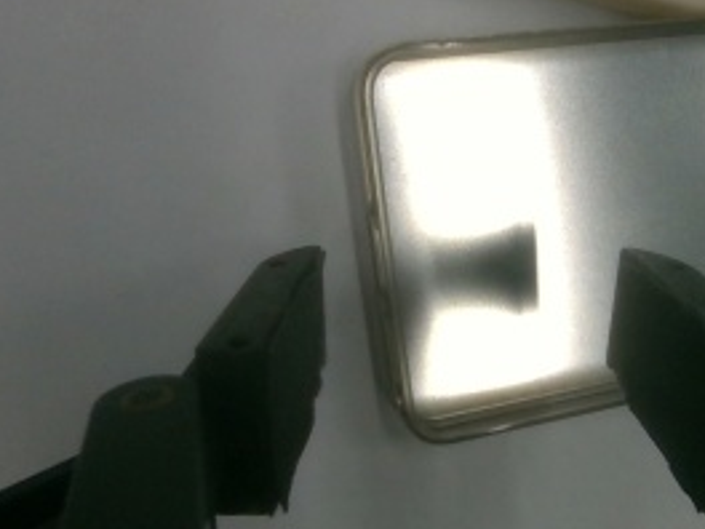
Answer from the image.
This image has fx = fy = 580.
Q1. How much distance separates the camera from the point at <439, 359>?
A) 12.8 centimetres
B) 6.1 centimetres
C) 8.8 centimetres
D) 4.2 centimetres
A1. A)

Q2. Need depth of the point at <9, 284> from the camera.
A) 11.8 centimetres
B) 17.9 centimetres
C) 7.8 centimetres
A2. A)

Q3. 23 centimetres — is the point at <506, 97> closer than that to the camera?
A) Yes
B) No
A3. A)

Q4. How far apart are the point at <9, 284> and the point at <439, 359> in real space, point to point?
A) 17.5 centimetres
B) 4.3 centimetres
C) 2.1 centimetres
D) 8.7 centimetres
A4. D)

